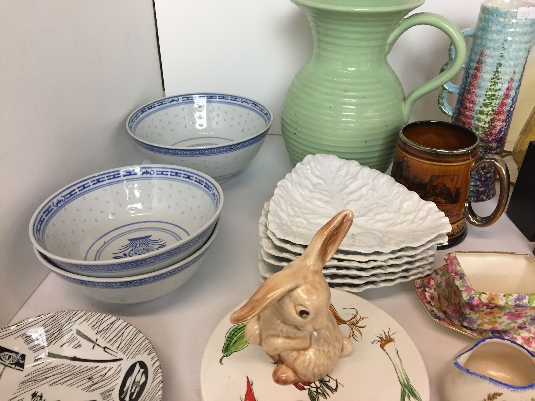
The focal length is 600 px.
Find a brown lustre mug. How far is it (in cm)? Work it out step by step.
Position in the image: (446, 172)
Edge pixels: (408, 125), (490, 224)
Apparent size = sqrt((490 - 408)^2 + (224 - 125)^2) = 129 px
True size: about 14.7 cm
Depth = focal length * true size / apparent size = 600 * 14.7 / 129 = 68.4 cm
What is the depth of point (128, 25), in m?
0.83
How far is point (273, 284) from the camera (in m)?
0.46
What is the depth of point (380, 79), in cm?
72.9
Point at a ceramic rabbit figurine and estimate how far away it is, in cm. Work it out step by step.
Position in the image: (299, 311)
Edge pixels: (280, 383), (338, 213)
Apparent size = sqrt((338 - 280)^2 + (383 - 213)^2) = 180 px
True size: about 14.6 cm
Depth = focal length * true size / apparent size = 600 * 14.6 / 180 = 48.7 cm
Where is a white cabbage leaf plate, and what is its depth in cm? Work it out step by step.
Position in the image: (357, 194)
Edge pixels: (275, 193), (450, 225)
Apparent size = sqrt((450 - 275)^2 + (225 - 193)^2) = 178 px
True size: about 20.3 cm
Depth = focal length * true size / apparent size = 600 * 20.3 / 178 = 68.4 cm
